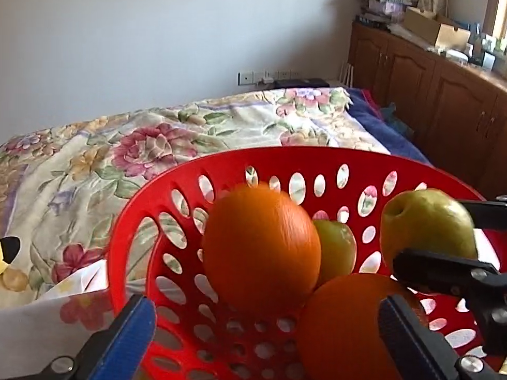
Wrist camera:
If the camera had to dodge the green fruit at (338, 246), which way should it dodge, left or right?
left
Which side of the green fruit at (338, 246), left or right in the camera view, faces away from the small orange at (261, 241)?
right
